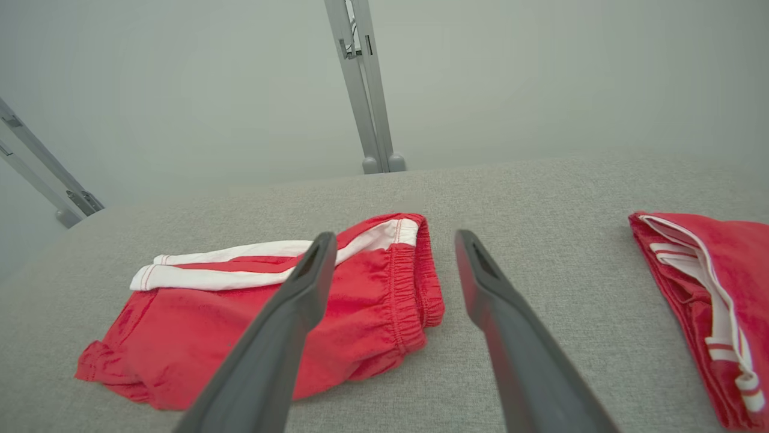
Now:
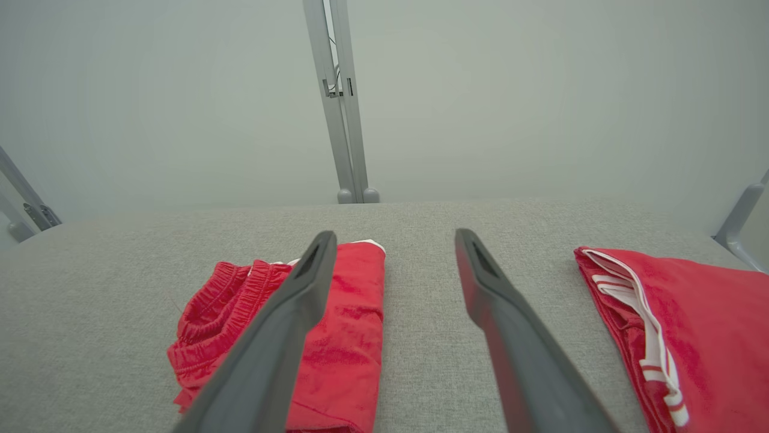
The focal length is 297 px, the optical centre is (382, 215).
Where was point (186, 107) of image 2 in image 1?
[203, 83]
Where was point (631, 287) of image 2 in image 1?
[694, 256]
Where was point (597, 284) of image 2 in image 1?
[656, 253]
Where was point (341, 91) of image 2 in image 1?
[359, 50]
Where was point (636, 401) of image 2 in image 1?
[700, 381]
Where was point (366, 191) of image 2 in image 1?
[392, 157]
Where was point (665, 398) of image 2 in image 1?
[737, 380]
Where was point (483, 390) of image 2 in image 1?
hidden
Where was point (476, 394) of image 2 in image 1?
hidden
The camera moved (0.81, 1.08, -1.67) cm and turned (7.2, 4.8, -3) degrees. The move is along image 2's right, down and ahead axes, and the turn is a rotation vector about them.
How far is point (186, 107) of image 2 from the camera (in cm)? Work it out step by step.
Same point in image 1: (203, 83)
Lens distortion: small
With the camera's turn undone = (203, 83) rotated by (-7.2, -4.8, 3) degrees = (184, 110)
Shift in y = 110 - 107 = 3 px, too small to triangulate
Depth ≈ 68.4 cm
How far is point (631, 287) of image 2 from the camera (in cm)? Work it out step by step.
Same point in image 1: (694, 256)
Lens distortion: too large to triangulate
Depth ≈ 25.7 cm
